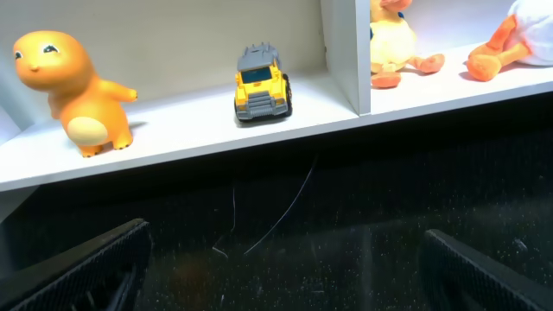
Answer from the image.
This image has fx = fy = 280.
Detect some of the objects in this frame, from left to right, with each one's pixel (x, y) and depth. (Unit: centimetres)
1. orange dinosaur figurine: [89, 110]; 30.5 cm
2. yellow toy truck: [263, 90]; 29.7 cm
3. yellow plush duck: [392, 47]; 33.3 cm
4. white plush toy: [525, 36]; 28.7 cm

